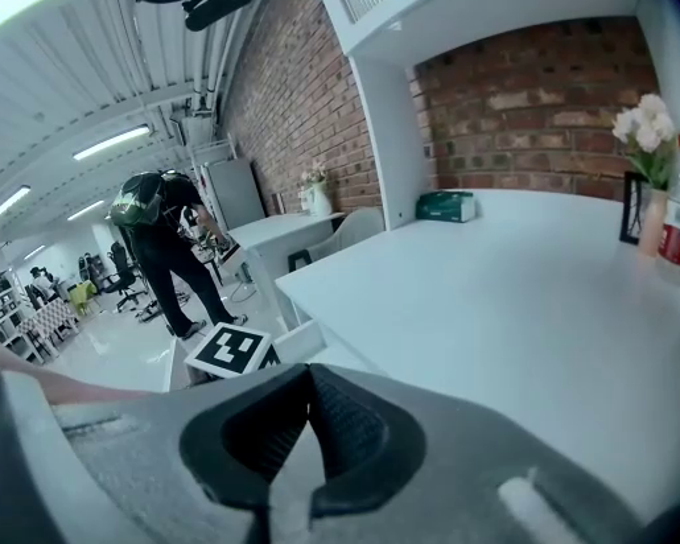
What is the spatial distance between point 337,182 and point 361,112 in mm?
436

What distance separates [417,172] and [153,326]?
305.8 cm

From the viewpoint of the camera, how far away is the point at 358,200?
107.9cm

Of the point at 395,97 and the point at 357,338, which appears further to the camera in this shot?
the point at 395,97

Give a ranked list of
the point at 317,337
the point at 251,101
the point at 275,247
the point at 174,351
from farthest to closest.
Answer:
the point at 251,101, the point at 275,247, the point at 317,337, the point at 174,351

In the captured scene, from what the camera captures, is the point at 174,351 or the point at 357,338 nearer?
the point at 357,338

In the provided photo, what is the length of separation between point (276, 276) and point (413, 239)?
2.529 ft

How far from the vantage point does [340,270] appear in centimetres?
41.3

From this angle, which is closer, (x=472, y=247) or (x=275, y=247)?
(x=472, y=247)

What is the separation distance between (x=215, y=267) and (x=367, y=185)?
98.90 inches

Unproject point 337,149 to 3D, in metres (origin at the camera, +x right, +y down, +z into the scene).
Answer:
(0.001, -0.684, 1.016)

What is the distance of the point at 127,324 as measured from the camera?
6.338 feet

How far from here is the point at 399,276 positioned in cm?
34.1

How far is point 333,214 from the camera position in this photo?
3.902 feet

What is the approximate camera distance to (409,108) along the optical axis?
1.775 feet

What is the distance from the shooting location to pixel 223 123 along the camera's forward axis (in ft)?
8.045

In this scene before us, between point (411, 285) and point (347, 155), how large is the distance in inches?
36.72

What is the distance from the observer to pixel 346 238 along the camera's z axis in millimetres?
1024

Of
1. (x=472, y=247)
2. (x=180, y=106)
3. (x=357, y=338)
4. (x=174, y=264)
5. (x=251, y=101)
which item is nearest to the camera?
(x=357, y=338)

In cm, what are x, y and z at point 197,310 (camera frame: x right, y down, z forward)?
(-166.3, 48.1, 197.3)

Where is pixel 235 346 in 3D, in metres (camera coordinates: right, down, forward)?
(-0.102, 0.076, 0.176)

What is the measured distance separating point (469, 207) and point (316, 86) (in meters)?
1.045

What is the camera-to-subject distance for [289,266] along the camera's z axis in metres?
1.015
